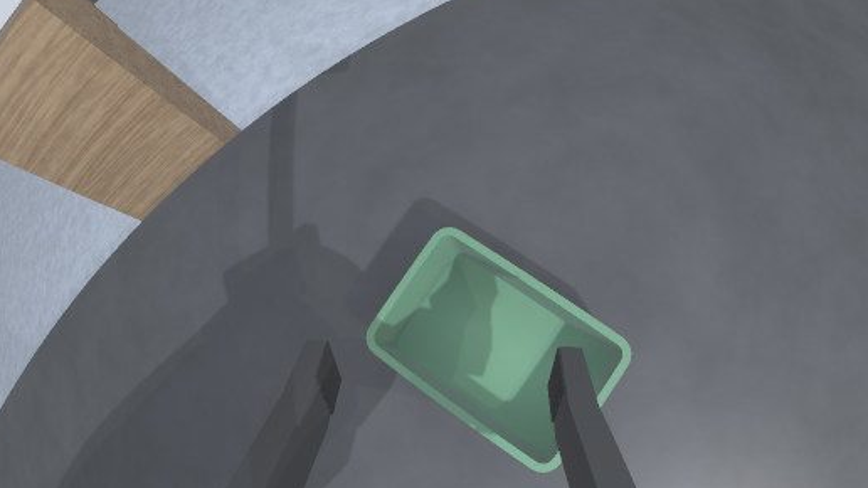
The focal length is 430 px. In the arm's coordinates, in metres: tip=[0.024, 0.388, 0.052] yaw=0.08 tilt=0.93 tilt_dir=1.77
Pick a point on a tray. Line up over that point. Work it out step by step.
Tray: pixel (490, 344)
Spot straight below the gripper: (472, 367)
Offset right in the picture: about 0.009 m
Offset up in the picture: about 0.013 m
Picture right, in the arm's axes = (cos(yaw), sin(yaw)) = (cos(0.08), sin(0.08)) = (0.997, 0.080)
Picture up, in the arm's axes = (-sin(yaw), cos(yaw)) = (-0.080, 0.997)
Move = offset right * picture right + offset up * picture up = 0.009 * (0.997, 0.080) + 0.013 * (-0.080, 0.997) = (0.008, 0.014) m
New position = tip + move = (0.024, 0.388) + (0.008, 0.014) = (0.032, 0.402) m
Distance to move = sqrt(0.008^2 + 0.014^2) = 0.016 m
Lined up before the move (within 0.02 m)? 0.016 < 0.02, so yes
